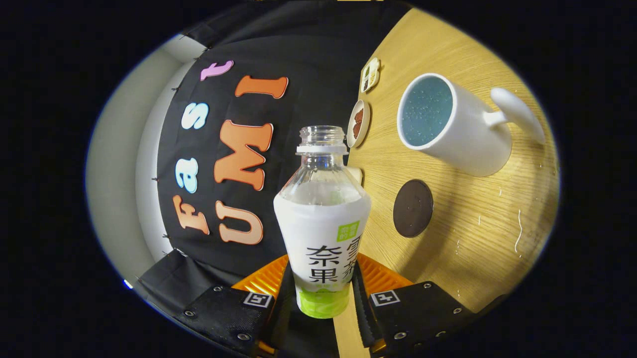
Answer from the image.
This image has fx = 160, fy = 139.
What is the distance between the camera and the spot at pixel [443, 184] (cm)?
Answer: 15.2 centimetres
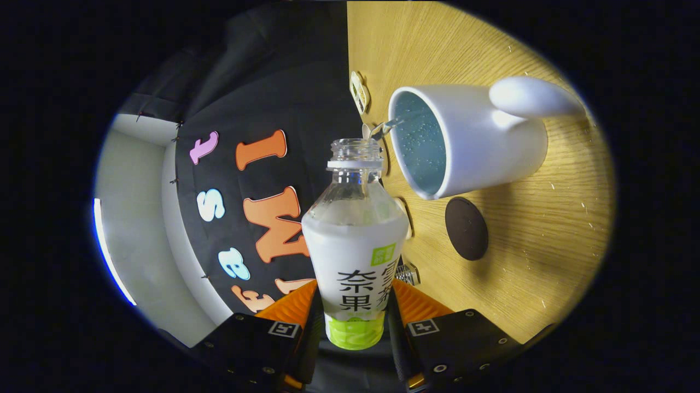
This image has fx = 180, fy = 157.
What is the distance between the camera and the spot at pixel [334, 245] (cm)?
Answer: 8.0 centimetres
